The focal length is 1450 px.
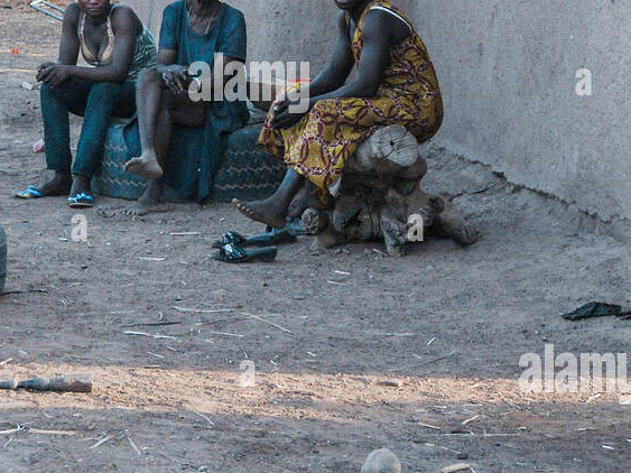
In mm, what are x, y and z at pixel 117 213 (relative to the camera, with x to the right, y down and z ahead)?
(-1048, -121, 7646)

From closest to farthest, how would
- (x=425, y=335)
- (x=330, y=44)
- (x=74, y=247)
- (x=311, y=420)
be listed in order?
(x=311, y=420) → (x=425, y=335) → (x=74, y=247) → (x=330, y=44)

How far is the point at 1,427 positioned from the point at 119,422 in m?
0.38

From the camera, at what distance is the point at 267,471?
171 inches

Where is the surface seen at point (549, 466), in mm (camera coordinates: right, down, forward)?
(711, 698, 4522)

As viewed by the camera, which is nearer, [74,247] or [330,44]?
[74,247]

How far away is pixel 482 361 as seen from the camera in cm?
560

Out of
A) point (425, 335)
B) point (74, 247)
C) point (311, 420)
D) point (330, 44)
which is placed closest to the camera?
point (311, 420)

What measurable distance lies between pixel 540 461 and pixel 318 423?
0.73 meters

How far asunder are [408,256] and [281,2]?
206 centimetres

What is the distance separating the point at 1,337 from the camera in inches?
216

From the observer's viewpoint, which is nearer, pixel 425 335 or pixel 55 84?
pixel 425 335

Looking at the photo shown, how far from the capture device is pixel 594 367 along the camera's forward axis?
553 centimetres

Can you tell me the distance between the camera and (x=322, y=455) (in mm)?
4504

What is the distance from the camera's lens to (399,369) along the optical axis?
546cm

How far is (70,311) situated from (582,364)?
2.05 m

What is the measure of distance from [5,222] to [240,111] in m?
1.42

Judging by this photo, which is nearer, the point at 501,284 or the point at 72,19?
the point at 501,284

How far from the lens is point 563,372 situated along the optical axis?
548cm

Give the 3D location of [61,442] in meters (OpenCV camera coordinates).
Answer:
(-0.77, 0.62, 4.43)

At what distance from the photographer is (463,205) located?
7.50m

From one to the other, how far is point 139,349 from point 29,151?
153 inches

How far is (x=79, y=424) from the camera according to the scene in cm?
460
